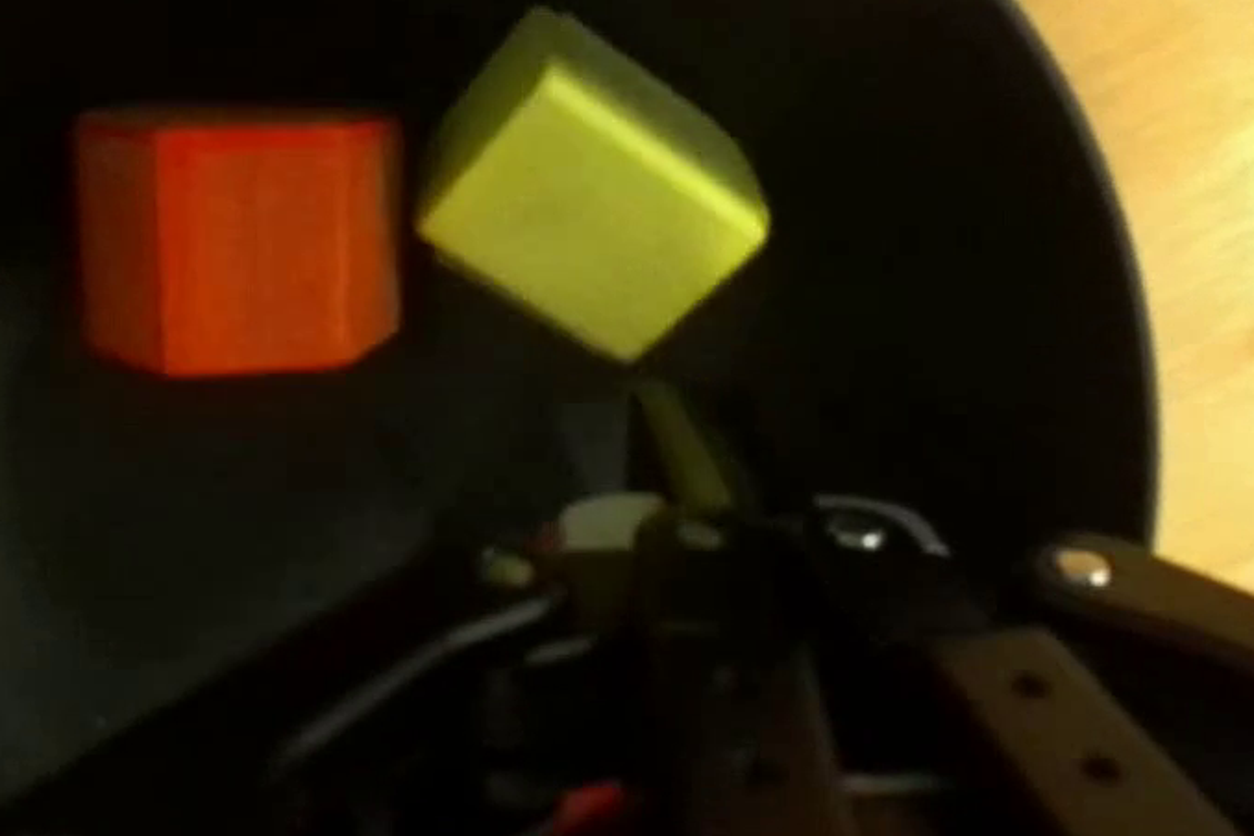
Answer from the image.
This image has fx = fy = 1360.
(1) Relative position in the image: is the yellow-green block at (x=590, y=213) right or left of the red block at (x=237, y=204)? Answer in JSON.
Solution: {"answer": "right"}
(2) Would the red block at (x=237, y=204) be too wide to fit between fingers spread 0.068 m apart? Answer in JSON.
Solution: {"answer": false}
